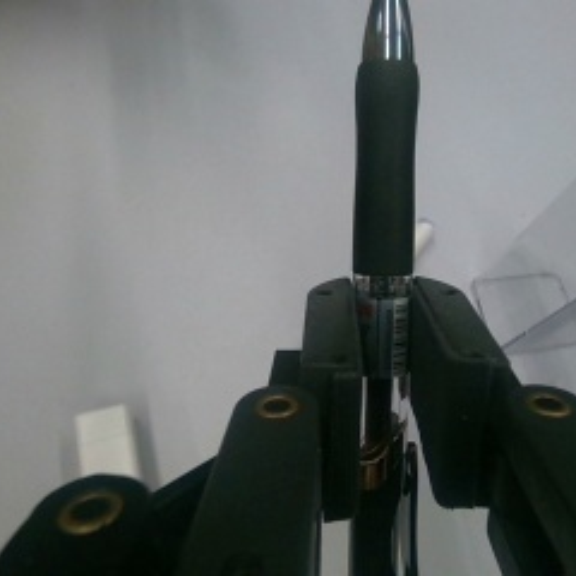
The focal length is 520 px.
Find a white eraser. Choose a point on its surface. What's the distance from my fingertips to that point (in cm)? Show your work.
Where the fingertips would meet: at (367, 317), depth ≈ 11.2 cm
White eraser: at (109, 457), depth ≈ 19.2 cm
Forward = object depth - fingertip depth = 19.2 - 11.2 = 8.0 cm
Right of the fingertips ≈ -8.9 cm
Down from the fingertips ≈ 5.6 cm
Straight-line distance = √(forward² + right² + down²) = √(8.0² + (-8.9)² + 5.6²) = 13.2 cm
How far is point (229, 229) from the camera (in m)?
0.266
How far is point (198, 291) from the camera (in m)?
0.248
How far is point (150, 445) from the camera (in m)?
0.215
